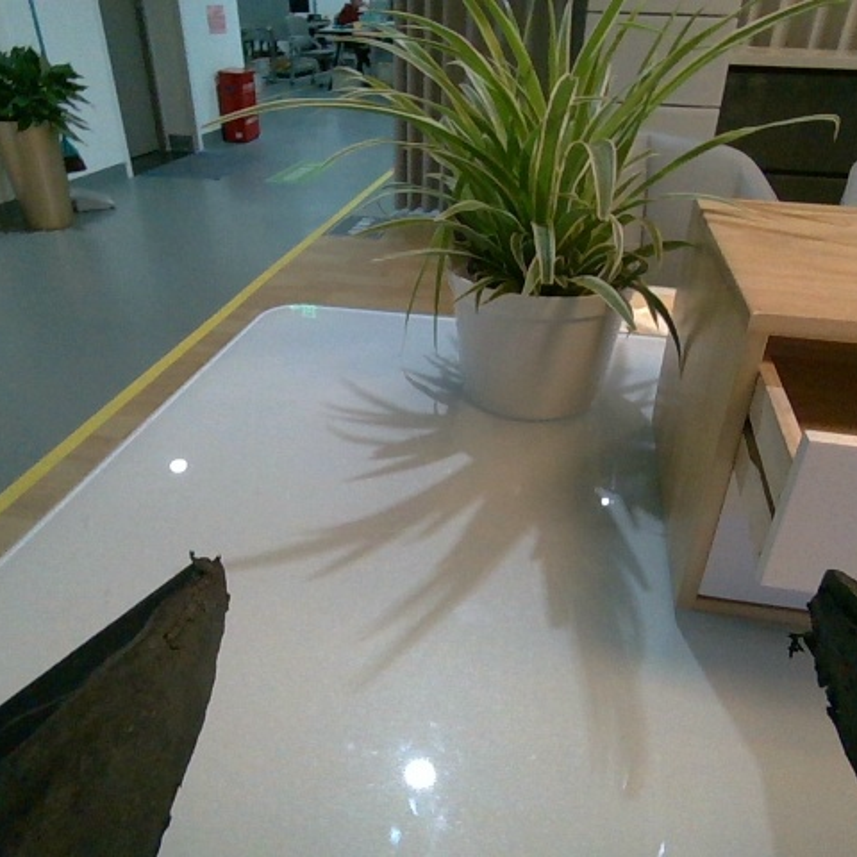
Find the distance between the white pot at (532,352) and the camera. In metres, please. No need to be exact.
0.63 metres
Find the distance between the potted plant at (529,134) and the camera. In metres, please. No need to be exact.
0.55 metres
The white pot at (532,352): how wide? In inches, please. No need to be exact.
5 inches
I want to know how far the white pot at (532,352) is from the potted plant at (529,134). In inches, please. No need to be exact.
7 inches
